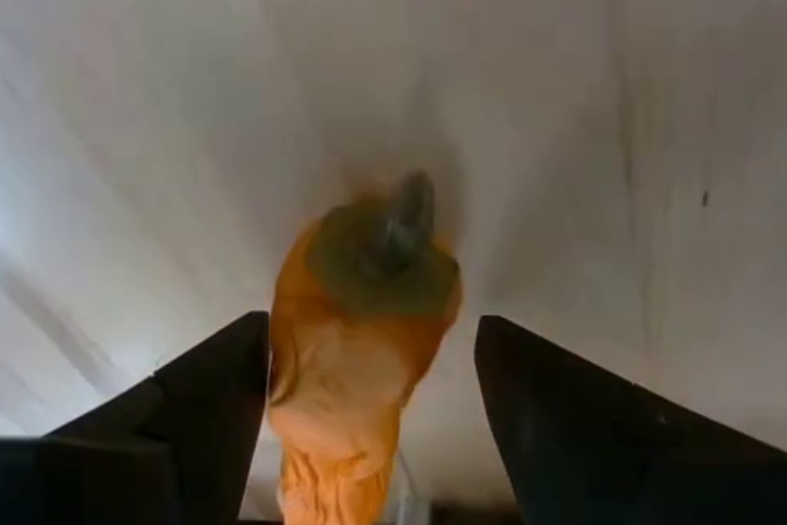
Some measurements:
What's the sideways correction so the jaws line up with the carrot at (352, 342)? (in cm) About 0.6 cm left.
